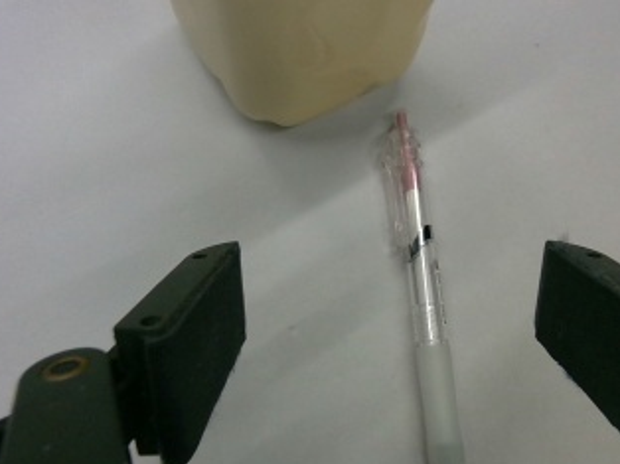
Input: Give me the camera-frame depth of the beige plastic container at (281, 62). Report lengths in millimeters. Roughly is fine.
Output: 132 millimetres
